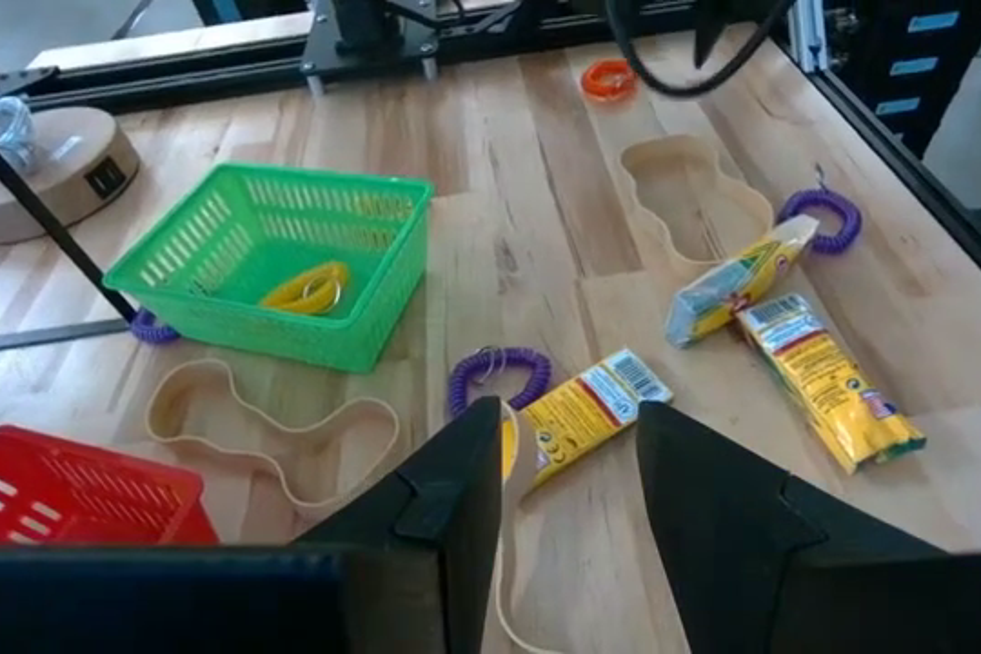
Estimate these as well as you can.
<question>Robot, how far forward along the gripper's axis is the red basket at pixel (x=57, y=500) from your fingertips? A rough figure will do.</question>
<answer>The approach-axis offset between the TCP and the red basket at pixel (x=57, y=500) is 13 centimetres.</answer>
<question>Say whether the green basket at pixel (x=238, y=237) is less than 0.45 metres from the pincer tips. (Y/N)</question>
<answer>Y</answer>
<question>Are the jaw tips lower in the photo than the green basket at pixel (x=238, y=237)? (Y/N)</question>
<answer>Y.</answer>
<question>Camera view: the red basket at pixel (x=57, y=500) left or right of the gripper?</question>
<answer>Relative to the gripper, the red basket at pixel (x=57, y=500) is on the left.</answer>
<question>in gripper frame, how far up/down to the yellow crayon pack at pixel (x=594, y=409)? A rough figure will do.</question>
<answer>The TCP, moving up or down in gripper coordinates to center on the yellow crayon pack at pixel (x=594, y=409), needs to go 7 centimetres down.</answer>
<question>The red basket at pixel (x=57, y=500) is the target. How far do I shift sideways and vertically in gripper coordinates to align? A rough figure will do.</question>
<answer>The sideways and vertical offset from the gripper's axis to the red basket at pixel (x=57, y=500) is 22 centimetres to the left and 11 centimetres down.</answer>
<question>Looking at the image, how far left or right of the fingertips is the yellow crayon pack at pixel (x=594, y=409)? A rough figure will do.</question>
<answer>To be in line with the yellow crayon pack at pixel (x=594, y=409), the fingertips should slide 3 centimetres to the right.</answer>
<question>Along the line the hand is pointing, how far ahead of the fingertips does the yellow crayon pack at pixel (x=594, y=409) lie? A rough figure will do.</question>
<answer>Measured along the approach axis, the fingertips are short of the yellow crayon pack at pixel (x=594, y=409) by 15 centimetres.</answer>
